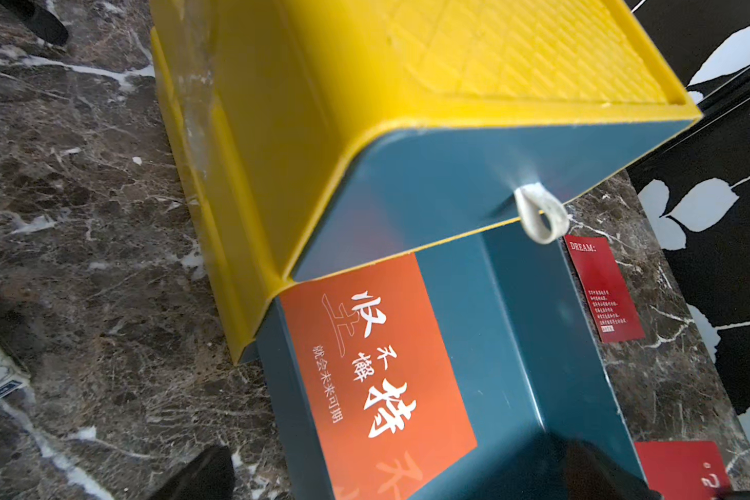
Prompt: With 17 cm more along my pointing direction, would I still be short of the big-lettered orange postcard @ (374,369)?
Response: No

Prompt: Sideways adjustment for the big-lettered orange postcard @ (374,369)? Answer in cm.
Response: Lining my fingers up with the big-lettered orange postcard @ (374,369) takes a sideways move of 1.1 cm left.

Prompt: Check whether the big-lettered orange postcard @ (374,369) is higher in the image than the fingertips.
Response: Yes.

